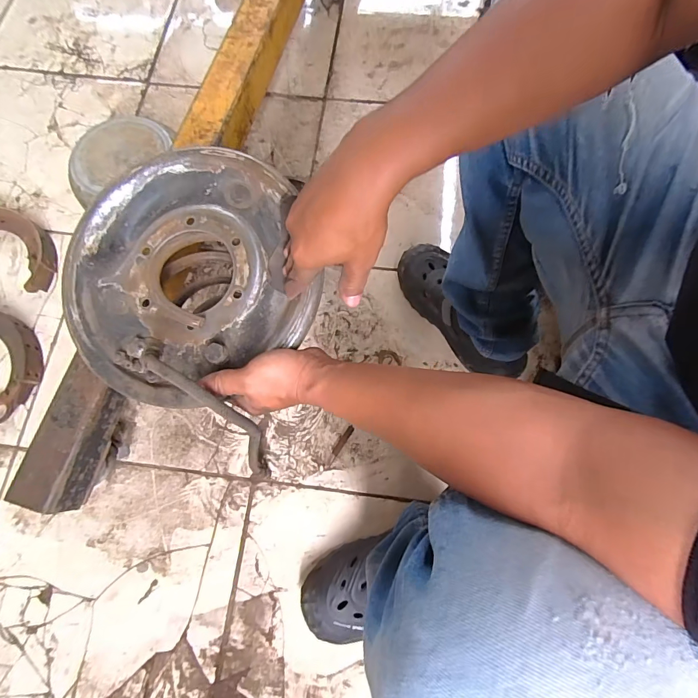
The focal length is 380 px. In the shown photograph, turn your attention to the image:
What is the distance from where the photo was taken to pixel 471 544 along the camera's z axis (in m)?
0.20

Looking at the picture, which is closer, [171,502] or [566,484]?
[566,484]

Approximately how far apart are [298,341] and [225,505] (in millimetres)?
380

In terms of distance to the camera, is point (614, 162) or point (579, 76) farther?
point (614, 162)

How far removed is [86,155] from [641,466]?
2.702 ft

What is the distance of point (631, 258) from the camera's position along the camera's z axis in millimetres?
339

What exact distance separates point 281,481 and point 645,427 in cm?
52.4

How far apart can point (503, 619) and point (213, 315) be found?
0.34 meters

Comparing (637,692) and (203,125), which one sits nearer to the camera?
(637,692)

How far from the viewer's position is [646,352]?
316 millimetres

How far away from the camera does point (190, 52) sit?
2.861 ft

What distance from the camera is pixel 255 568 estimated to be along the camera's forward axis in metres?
0.59

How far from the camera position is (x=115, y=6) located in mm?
900

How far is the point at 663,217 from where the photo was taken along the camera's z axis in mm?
327

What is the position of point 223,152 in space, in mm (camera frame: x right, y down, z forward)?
(-132, -207, 404)

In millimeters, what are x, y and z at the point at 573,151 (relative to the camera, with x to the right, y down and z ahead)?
(205, -180, 350)

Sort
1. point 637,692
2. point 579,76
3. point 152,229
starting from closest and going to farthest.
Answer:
1. point 637,692
2. point 579,76
3. point 152,229

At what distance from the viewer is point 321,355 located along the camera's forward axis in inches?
14.48

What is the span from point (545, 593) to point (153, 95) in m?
1.07

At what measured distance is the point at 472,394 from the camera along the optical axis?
0.26 m

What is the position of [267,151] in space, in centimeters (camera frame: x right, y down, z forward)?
(-17.2, -41.7, 81.0)

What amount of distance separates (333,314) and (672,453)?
564 mm

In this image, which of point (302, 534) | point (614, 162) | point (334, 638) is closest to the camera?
point (614, 162)
